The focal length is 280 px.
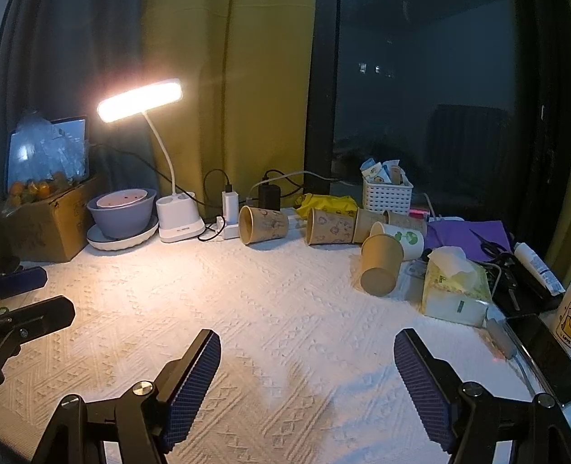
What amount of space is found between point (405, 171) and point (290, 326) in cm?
58.6

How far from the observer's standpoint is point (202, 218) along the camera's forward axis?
0.629 m

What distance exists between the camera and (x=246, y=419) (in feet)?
0.678

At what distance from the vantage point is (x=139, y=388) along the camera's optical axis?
6.8 centimetres

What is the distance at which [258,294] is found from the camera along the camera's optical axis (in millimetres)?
392

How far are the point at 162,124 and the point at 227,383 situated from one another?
1.655 ft

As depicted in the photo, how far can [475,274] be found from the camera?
10.90 inches

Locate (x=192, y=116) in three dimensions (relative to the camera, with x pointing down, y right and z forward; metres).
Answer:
(-0.241, -0.195, 0.520)

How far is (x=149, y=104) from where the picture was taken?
0.398 meters

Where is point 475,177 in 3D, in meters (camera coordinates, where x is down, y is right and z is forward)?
(-0.204, 0.641, 0.779)

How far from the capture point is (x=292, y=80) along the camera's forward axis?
1.699 feet

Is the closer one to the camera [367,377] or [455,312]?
[367,377]

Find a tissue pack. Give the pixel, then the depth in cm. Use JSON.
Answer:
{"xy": [454, 289], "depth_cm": 29.9}

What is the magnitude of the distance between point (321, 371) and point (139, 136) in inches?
23.12

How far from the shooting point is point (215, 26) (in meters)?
0.456

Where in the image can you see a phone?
[547,359]

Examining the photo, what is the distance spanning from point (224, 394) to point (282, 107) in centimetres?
52.7

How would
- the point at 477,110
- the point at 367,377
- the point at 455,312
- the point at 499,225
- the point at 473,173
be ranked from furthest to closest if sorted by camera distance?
1. the point at 473,173
2. the point at 477,110
3. the point at 499,225
4. the point at 455,312
5. the point at 367,377

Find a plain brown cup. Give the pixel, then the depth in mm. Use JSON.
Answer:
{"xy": [382, 264], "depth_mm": 364}
